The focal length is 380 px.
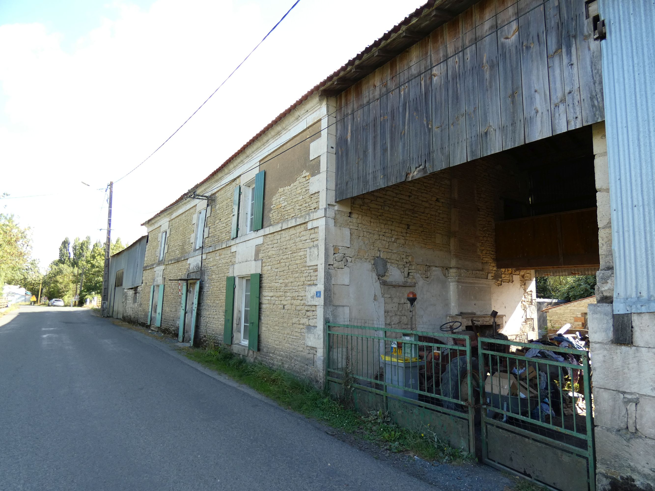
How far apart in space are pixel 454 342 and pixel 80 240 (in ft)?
227

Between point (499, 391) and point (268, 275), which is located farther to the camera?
point (268, 275)

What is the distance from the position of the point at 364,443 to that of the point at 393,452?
414 mm

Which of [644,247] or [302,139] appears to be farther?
[302,139]

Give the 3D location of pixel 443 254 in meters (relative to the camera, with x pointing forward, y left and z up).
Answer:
(8.74, -2.71, -0.20)

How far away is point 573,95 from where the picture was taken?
3.68 meters

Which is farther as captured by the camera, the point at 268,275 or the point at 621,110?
the point at 268,275

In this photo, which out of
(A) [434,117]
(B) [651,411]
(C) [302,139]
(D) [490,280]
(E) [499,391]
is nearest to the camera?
(B) [651,411]

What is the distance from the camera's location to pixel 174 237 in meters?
15.5

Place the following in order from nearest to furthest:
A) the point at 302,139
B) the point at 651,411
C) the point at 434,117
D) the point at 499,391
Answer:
the point at 651,411
the point at 499,391
the point at 434,117
the point at 302,139

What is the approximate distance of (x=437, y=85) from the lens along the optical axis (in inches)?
206

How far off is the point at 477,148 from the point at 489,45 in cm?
129

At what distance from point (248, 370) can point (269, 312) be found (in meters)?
1.27

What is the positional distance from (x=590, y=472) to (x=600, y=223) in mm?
2181

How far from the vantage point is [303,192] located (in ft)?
25.2

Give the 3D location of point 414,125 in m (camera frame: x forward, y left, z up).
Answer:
(5.52, -1.28, 1.77)

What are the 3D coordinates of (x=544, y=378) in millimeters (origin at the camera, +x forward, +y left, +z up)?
(4637, -2676, -1649)

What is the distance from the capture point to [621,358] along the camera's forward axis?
10.3 ft

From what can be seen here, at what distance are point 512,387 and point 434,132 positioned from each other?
333 centimetres

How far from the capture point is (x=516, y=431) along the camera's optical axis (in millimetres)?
3744

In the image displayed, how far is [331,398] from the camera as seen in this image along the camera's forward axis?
6.01m

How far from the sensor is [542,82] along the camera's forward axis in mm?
3969

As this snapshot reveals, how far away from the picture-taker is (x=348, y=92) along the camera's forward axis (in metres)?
7.05
